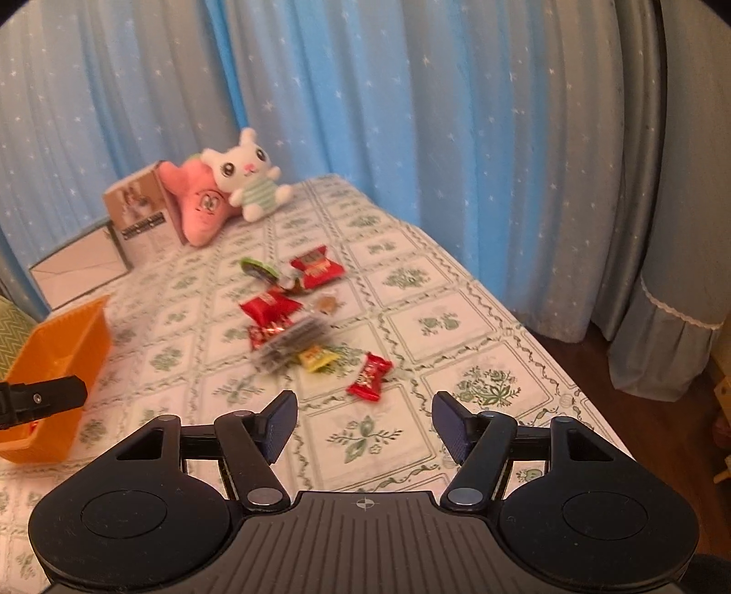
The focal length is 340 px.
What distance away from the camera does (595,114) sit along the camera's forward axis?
2.203 feet

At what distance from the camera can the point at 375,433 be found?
247 mm

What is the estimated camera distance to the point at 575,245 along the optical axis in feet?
3.132

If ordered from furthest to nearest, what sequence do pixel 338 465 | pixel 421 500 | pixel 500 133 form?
pixel 500 133 → pixel 338 465 → pixel 421 500

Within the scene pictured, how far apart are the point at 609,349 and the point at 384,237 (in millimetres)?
1154

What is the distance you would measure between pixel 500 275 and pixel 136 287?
108.9 cm

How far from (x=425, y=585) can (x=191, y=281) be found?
550 mm

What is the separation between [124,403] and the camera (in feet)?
1.040

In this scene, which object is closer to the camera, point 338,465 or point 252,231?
point 338,465

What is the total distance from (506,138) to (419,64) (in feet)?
1.078

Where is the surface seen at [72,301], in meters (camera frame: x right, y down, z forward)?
(-0.684, -0.035, 0.586)

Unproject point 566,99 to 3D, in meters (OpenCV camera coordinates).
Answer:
(0.579, -0.619, 0.703)

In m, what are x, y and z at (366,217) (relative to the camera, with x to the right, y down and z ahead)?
(0.003, -0.159, 0.537)

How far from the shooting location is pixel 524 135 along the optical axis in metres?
0.809

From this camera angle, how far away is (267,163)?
0.620 m

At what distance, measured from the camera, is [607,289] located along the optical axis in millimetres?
1050

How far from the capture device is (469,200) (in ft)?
2.932

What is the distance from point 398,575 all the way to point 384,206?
966 mm

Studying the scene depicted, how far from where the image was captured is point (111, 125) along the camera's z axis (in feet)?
2.312

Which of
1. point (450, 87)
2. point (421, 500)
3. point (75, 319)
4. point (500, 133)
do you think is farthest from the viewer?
point (500, 133)

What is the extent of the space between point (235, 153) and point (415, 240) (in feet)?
1.327

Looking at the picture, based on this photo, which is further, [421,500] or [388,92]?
[388,92]

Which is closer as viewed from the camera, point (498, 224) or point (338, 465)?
point (338, 465)
